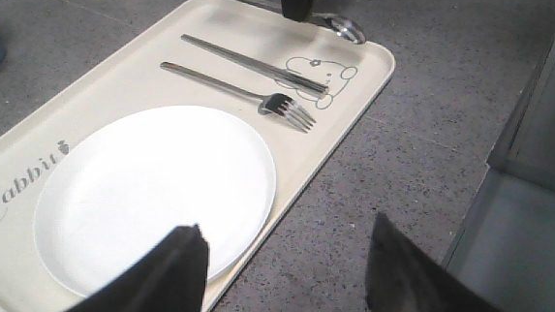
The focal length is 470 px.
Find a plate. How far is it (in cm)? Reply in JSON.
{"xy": [165, 168], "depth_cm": 40.0}
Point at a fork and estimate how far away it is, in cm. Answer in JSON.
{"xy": [279, 104], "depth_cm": 43.4}
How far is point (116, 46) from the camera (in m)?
0.533
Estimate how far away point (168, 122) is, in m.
0.423
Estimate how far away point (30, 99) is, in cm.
48.4
